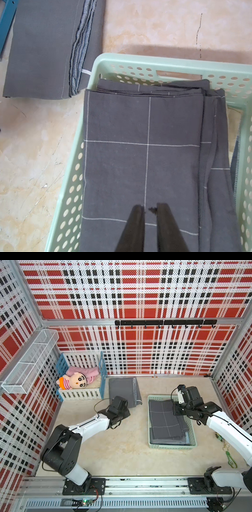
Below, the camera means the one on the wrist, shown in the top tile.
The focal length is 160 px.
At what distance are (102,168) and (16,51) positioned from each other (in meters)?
0.354

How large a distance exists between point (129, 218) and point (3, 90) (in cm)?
43.2

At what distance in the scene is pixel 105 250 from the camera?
214mm

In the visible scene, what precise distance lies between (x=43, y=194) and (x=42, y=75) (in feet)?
0.753

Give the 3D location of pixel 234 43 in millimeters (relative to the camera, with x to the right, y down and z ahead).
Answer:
(201, -143, 270)

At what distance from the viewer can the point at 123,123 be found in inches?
8.92

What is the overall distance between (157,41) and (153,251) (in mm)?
330

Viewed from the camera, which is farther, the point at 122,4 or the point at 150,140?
the point at 122,4

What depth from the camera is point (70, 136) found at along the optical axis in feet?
1.079

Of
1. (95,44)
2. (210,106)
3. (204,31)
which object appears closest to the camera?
(210,106)

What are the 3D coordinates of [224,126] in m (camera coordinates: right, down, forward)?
(0.137, 0.001, 0.205)

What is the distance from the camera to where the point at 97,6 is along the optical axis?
13.93 inches

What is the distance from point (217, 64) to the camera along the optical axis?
0.636 feet

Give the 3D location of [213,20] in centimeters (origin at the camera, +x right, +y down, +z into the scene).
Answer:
(17.2, -19.1, 29.1)

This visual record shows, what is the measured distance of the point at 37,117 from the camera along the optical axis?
14.27 inches

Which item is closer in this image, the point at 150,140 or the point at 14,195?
the point at 150,140

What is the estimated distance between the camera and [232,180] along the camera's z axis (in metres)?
0.227

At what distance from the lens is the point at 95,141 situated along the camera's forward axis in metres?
0.227

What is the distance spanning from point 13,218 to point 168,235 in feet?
1.214

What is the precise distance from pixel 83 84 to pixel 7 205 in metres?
0.265

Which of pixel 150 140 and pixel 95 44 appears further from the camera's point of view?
pixel 95 44

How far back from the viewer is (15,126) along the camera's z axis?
0.375m

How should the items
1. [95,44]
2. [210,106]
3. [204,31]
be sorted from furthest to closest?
1. [95,44]
2. [204,31]
3. [210,106]
